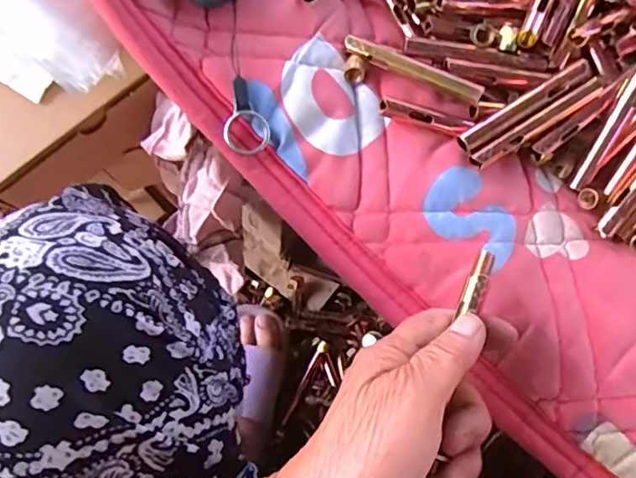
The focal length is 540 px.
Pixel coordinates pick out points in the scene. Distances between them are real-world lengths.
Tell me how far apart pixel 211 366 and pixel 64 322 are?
0.074 metres

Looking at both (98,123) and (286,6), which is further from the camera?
(98,123)

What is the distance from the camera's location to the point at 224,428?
0.270 metres

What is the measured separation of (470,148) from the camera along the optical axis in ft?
0.944

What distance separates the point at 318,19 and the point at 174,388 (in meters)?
0.218

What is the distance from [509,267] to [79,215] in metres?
0.218

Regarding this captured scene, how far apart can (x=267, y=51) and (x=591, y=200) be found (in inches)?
8.17

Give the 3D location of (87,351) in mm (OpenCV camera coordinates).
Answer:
(-89, 43, 213)

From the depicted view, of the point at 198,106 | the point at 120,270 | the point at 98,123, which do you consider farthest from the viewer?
the point at 98,123

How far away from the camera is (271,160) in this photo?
11.74 inches

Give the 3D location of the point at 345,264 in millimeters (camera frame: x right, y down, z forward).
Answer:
(16, 14, 298)

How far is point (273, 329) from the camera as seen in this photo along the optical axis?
1.951 ft

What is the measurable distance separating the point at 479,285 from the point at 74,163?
0.316 meters

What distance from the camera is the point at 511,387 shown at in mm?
291

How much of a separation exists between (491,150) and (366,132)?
0.228 ft

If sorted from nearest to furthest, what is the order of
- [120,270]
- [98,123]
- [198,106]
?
1. [120,270]
2. [198,106]
3. [98,123]

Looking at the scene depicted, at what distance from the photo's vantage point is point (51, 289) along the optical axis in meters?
0.210

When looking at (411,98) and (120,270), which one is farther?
(411,98)

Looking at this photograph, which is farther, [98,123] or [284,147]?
[98,123]

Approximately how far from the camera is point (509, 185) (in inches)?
11.92

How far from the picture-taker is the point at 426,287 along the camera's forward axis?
0.960 ft

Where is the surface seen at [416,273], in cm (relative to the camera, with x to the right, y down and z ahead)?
(5.4, 1.9, 29.4)

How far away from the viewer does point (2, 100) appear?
0.383m
